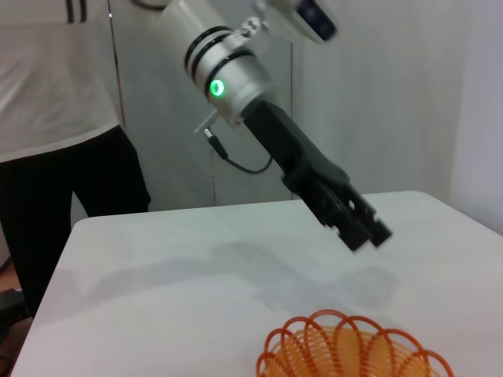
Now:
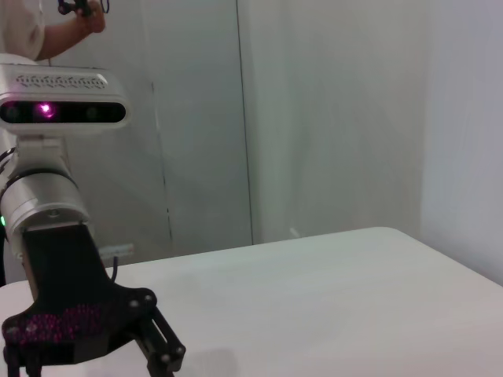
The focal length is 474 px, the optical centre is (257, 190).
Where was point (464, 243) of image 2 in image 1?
[487, 206]
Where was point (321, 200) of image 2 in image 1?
[360, 169]
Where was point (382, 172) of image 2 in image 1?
[420, 143]
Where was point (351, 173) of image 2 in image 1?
[390, 143]
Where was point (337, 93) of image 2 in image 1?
[383, 66]
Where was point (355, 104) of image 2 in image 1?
[399, 76]
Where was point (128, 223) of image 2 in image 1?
[176, 182]
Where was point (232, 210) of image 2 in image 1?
[273, 177]
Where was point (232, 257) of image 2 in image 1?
[275, 205]
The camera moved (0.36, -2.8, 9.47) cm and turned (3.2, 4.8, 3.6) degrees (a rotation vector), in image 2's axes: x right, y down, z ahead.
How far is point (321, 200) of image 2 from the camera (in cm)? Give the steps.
In image 1: (360, 169)
Lens distortion: small
With the camera's turn undone = (360, 169) rotated by (-3.2, -4.8, -3.6) degrees = (318, 191)
Shift in y = 191 - 200 = -9 px, too small to triangulate
Depth ≈ 136.3 cm
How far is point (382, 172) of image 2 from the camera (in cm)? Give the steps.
In image 1: (420, 143)
Lens distortion: small
With the camera's turn undone = (420, 143) rotated by (-3.2, -4.8, -3.6) degrees = (374, 162)
Shift in y = 162 - 172 = -10 px
Pixels from centre = 162 - 190 = -28 px
Depth = (focal length * move down - pixels from centre * move ahead) / shift = (474 * (-2.8) - (-28) * 9.47) / (-10) = (-1327.2 - (-265.16)) / (-10) = -1062.04 / (-10) = 106.2 cm
